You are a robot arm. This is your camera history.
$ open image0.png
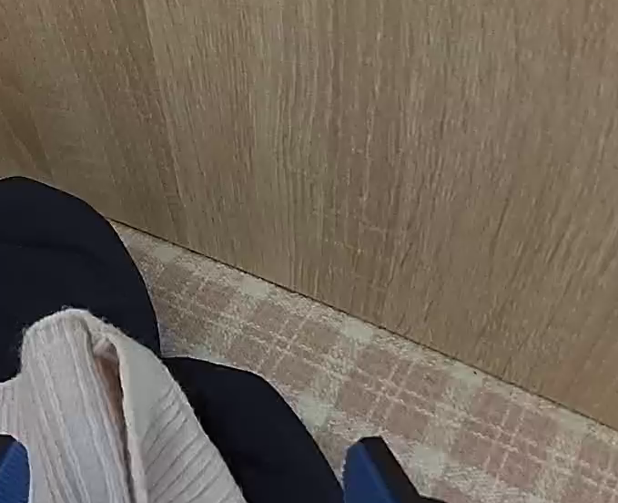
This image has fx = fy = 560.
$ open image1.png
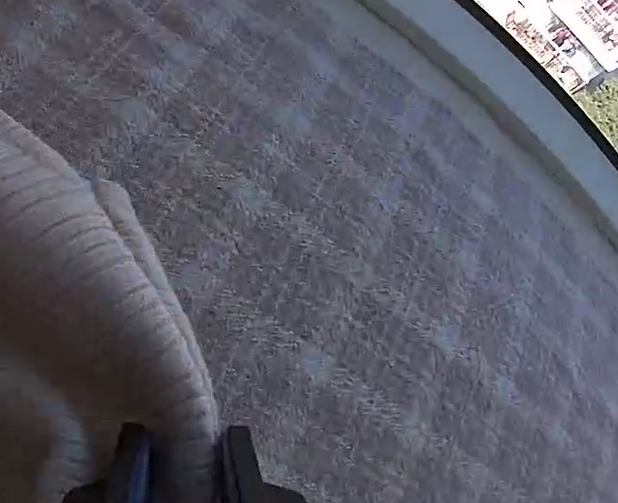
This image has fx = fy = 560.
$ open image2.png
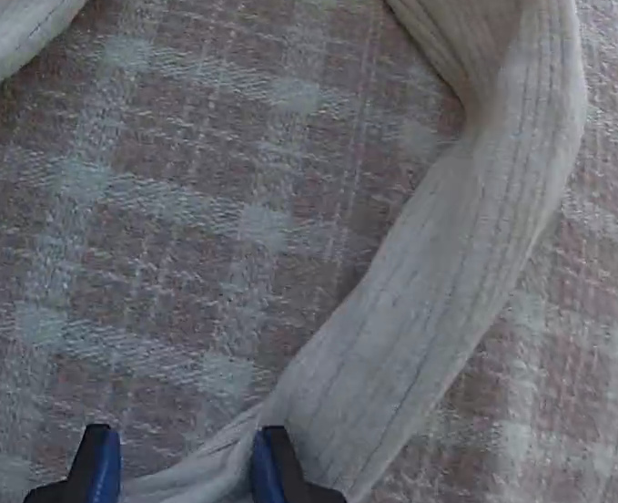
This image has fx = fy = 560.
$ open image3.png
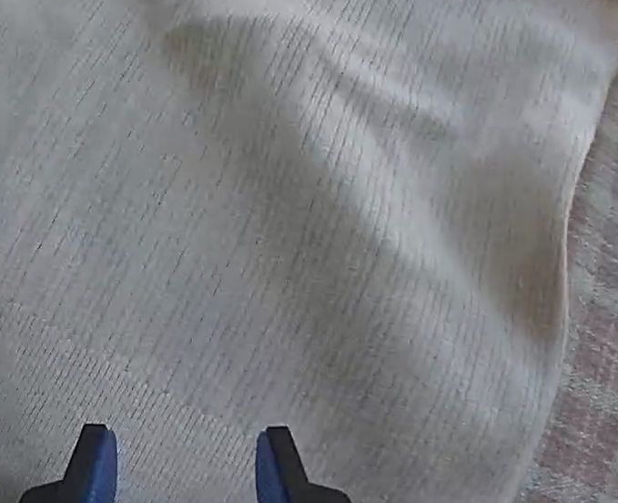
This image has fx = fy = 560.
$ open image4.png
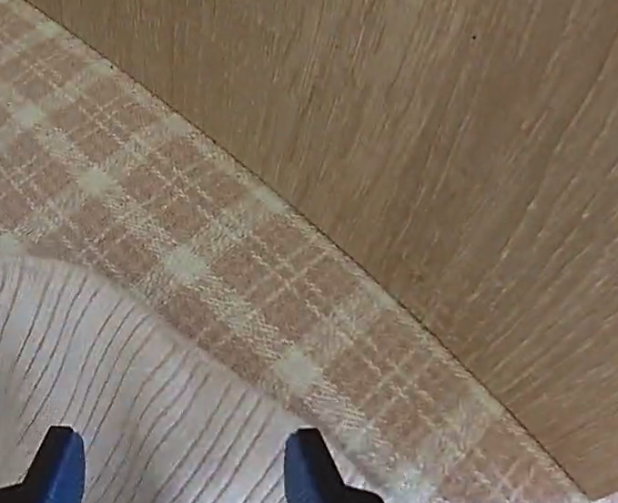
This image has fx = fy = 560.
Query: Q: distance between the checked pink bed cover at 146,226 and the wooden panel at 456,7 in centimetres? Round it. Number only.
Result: 13
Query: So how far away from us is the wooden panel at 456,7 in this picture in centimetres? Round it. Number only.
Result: 11
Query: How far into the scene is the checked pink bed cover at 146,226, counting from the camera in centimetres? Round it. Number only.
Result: 19
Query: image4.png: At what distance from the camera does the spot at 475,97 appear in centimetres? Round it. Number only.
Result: 13
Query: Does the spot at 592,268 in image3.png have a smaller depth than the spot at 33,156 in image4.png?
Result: yes
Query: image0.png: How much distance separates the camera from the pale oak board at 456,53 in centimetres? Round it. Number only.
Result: 18
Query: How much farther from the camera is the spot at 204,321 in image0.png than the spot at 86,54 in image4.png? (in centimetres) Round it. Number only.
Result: 6
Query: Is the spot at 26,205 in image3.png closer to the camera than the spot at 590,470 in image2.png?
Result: yes
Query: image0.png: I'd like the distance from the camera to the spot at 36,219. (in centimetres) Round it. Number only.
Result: 25
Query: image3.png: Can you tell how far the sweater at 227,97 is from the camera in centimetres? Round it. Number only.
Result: 15
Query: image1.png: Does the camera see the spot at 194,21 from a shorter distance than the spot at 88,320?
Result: no
